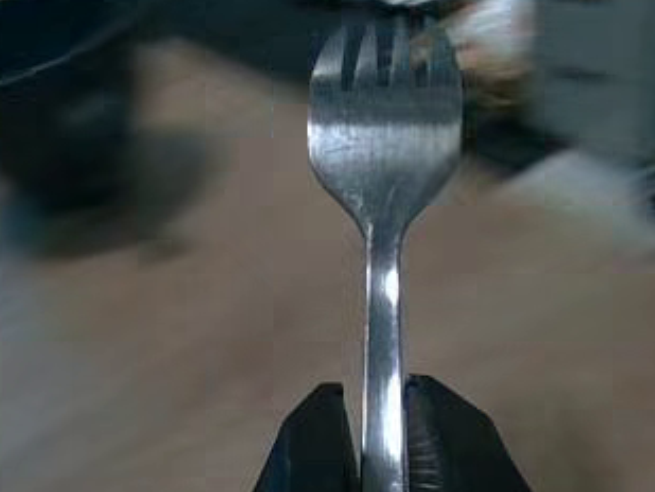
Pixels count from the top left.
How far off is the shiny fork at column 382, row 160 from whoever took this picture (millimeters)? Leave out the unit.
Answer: 136
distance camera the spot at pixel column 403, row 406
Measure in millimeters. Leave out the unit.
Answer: 99
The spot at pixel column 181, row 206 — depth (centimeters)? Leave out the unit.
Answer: 30
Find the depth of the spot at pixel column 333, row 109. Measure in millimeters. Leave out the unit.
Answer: 145
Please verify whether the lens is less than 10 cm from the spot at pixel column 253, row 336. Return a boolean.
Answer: False
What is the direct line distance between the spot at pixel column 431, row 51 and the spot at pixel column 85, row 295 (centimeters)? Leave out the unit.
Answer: 16
